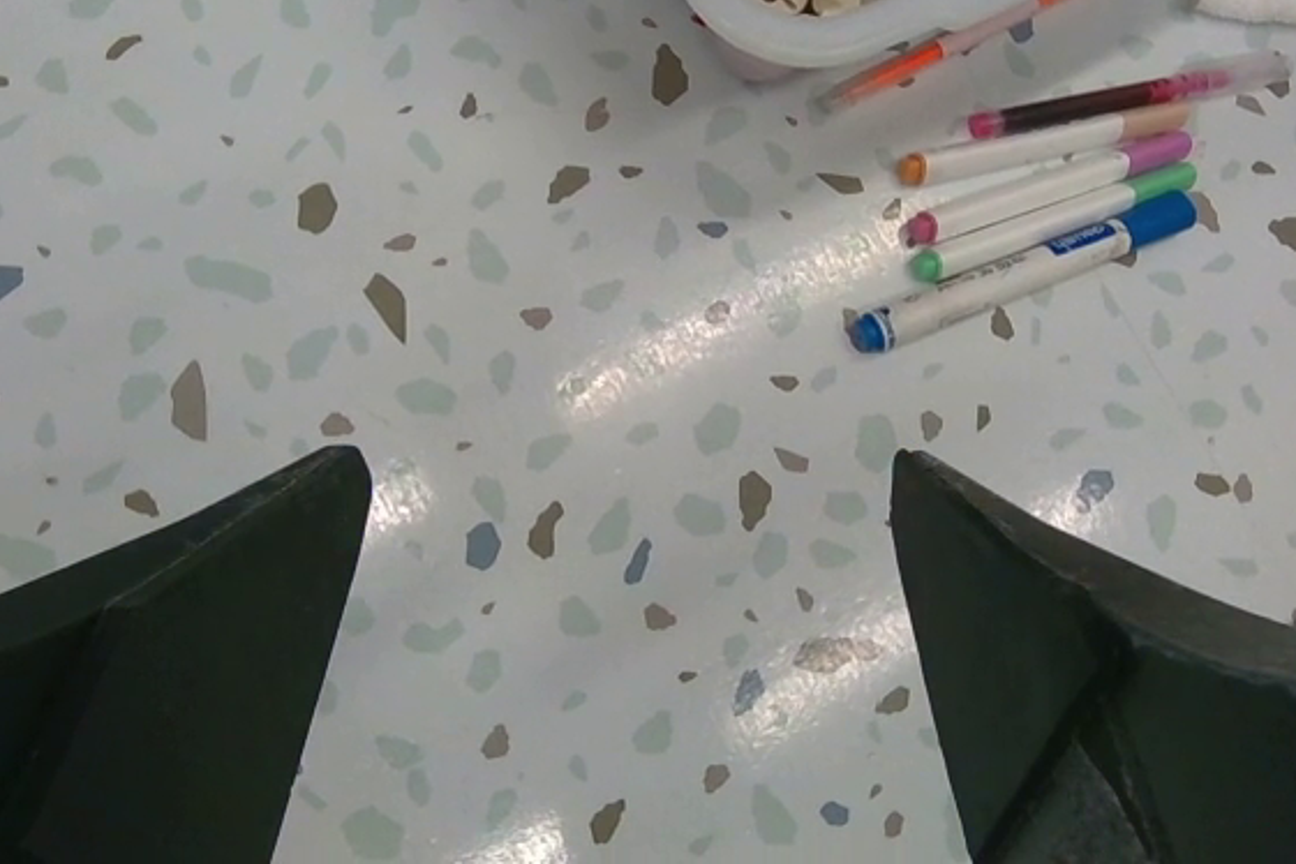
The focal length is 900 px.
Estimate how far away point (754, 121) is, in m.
0.35
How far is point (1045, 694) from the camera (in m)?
0.09
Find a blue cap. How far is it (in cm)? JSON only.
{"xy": [1165, 216], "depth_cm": 34.5}
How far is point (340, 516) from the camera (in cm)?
13.5
